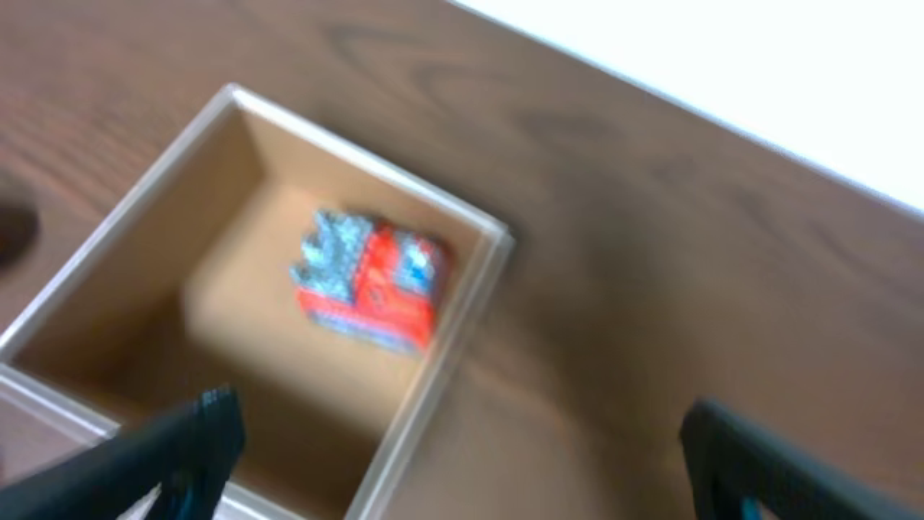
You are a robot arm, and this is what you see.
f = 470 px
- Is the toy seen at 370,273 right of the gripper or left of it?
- left
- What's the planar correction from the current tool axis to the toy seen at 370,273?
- left by 54 millimeters, down by 56 millimeters
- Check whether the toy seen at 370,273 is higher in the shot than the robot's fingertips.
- yes
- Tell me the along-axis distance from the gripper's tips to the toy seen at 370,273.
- 183 millimeters
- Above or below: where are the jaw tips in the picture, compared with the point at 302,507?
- above
